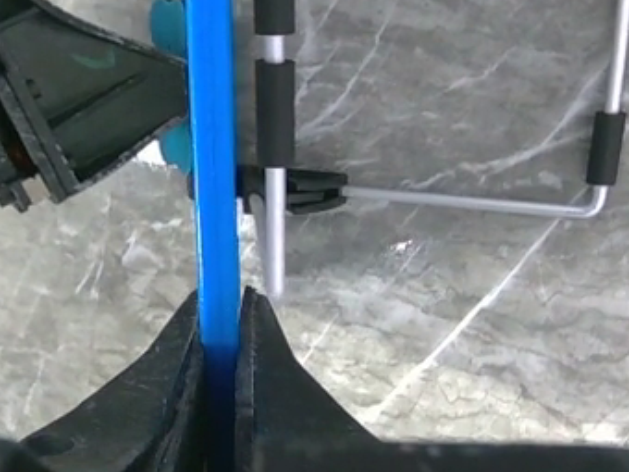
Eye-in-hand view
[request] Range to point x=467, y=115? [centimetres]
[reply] About 28.9 centimetres.
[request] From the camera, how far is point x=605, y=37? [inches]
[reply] I'd say 10.4 inches.
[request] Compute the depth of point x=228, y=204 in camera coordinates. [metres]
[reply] I'd say 0.110 metres.
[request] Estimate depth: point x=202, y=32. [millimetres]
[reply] Depth: 104 millimetres.
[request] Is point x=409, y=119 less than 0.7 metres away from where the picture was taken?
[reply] yes
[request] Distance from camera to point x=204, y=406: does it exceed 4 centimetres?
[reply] yes
